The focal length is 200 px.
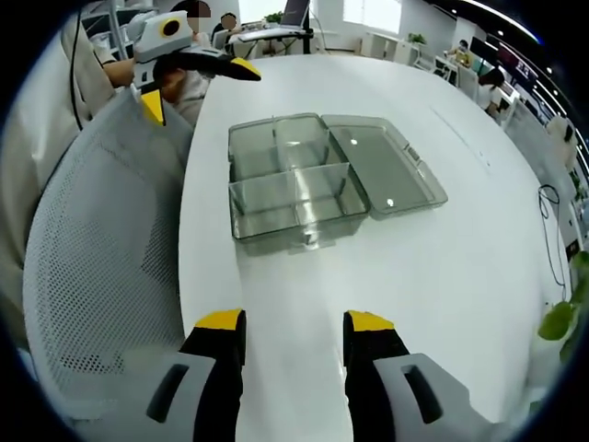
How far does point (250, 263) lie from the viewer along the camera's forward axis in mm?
181

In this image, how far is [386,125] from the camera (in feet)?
0.798

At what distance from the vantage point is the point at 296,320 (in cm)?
15.5

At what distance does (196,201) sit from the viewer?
21.9cm

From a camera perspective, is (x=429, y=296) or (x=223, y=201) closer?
(x=429, y=296)

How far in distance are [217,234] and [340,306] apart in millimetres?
143

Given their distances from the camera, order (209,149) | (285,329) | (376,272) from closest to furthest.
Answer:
1. (285,329)
2. (376,272)
3. (209,149)

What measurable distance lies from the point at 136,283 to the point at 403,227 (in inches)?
11.67

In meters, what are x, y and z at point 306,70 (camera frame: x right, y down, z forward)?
(0.035, -0.459, 0.443)

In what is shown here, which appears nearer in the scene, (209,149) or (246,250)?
(246,250)

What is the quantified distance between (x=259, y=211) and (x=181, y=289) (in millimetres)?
120

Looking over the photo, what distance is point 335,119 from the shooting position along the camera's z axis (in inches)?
9.29

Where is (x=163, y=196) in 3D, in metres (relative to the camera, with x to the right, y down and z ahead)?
(-0.196, -0.042, 0.240)

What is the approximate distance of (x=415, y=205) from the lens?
6.56 inches

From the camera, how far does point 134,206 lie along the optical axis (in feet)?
0.623

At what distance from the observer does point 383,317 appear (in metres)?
0.153

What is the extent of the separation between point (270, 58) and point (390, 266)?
0.807m

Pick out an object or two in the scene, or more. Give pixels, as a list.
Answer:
- white mesh chair (101,266)
